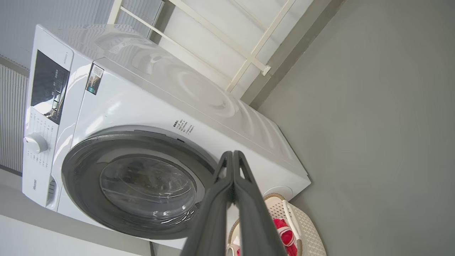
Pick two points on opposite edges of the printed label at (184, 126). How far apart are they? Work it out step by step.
Actual size ≈ 4.7 cm
Opposite edges: (175, 121), (192, 130)
Size in the image = √((192 − 175)² + (130 − 121)²) = 19 px
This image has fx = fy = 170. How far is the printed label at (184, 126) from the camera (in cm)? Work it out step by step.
Depth = focal length × actual size / size in the image = 170 × 4.7 / 19 = 42.1 cm
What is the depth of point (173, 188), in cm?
60.4
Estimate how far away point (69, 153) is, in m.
0.41
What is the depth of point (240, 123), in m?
0.54
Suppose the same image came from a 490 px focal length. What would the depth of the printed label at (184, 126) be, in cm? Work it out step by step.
Depth = focal length × actual size / size in the image = 490 × 4.7 / 19 = 121.2 cm
